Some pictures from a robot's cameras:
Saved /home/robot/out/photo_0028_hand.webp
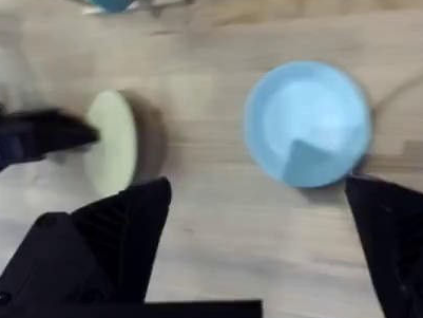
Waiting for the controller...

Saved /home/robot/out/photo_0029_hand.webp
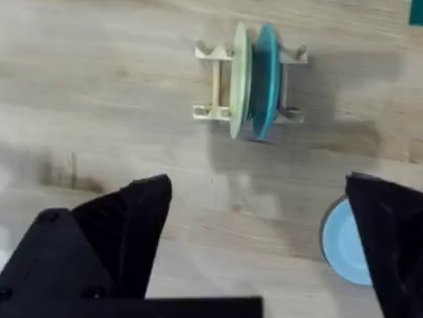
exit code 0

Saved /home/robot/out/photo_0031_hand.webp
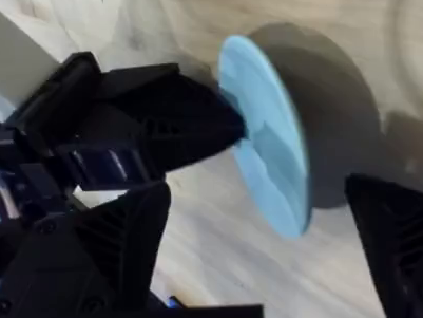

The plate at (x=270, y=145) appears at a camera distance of 8 in.
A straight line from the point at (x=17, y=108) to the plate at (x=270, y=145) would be 6 in long.
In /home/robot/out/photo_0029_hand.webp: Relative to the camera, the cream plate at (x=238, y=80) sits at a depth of 14 in.
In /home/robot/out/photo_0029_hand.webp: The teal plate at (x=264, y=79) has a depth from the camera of 13 in.
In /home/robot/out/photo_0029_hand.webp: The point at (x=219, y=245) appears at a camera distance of 19 in.
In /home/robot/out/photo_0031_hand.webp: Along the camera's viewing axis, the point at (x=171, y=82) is 10 in out.
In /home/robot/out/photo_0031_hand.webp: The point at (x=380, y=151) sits 7 in from the camera.
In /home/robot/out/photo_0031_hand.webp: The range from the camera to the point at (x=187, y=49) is 11 in.
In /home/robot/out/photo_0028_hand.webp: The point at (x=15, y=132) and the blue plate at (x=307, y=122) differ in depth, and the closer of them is the blue plate at (x=307, y=122).
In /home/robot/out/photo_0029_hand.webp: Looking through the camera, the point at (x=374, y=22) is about 17 in away.
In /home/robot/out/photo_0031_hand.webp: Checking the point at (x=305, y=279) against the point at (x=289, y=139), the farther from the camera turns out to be the point at (x=305, y=279).
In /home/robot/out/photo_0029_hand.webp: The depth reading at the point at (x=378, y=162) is 17 in.
